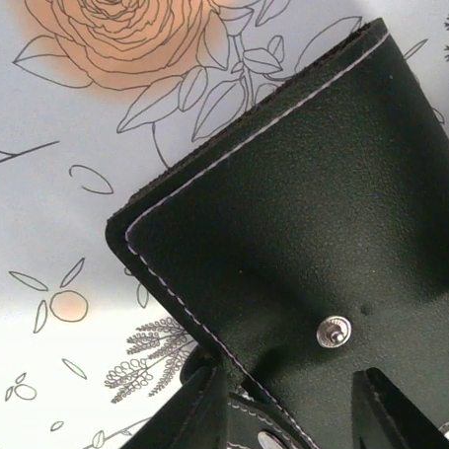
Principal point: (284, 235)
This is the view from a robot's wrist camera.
<question>If the gripper's fingertips are the origin and the axes are the camera's (x forward, y left, z up), what are the silver snap stud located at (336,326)'s coordinates in centimetres?</question>
<answer>(0.7, -1.1, 1.3)</answer>
